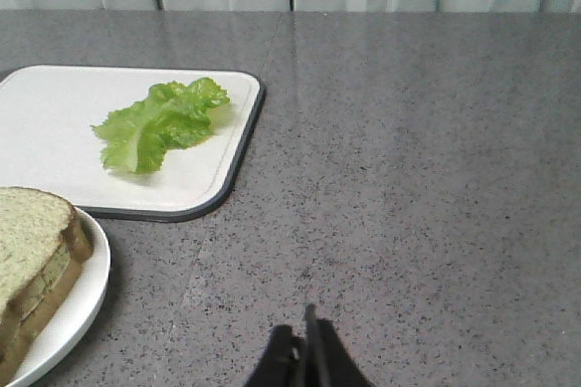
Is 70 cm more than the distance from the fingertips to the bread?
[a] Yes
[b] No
a

